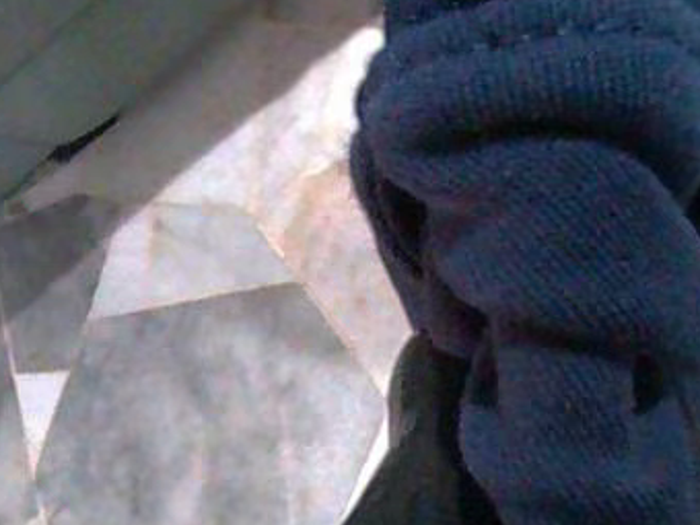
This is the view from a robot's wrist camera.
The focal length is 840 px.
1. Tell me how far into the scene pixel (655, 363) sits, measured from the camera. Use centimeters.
6 centimeters
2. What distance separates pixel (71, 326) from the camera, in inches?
44 inches
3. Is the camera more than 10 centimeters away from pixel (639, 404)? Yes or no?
no
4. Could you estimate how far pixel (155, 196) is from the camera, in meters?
1.07 meters
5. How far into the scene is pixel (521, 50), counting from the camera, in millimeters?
62 millimeters
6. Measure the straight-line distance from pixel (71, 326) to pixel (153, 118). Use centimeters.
28 centimeters
